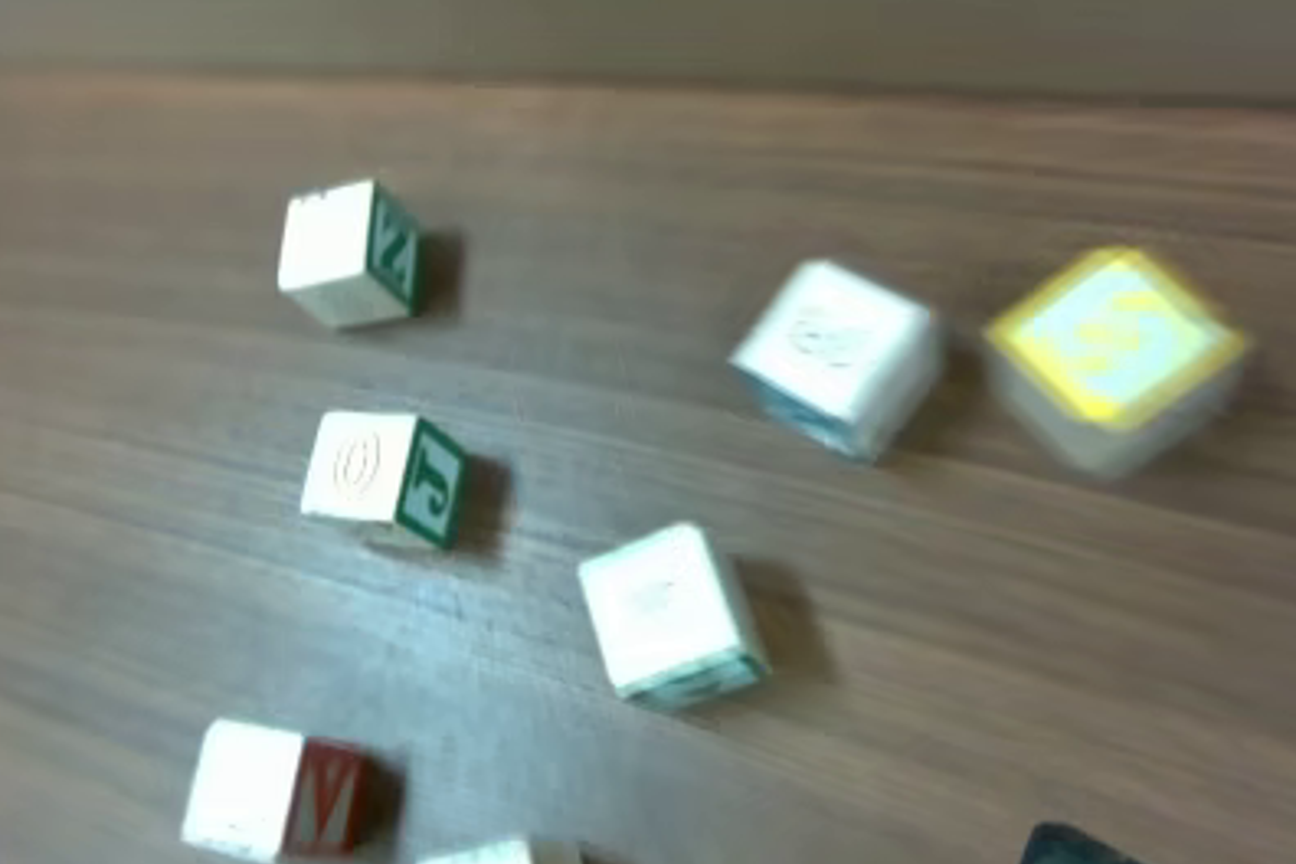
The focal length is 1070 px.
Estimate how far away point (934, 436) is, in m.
0.25
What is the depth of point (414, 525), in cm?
28.1
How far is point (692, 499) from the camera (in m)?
0.27
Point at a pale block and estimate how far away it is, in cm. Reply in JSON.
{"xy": [682, 649], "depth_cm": 22.9}
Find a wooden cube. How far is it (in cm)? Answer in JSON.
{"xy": [842, 355], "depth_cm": 23.4}
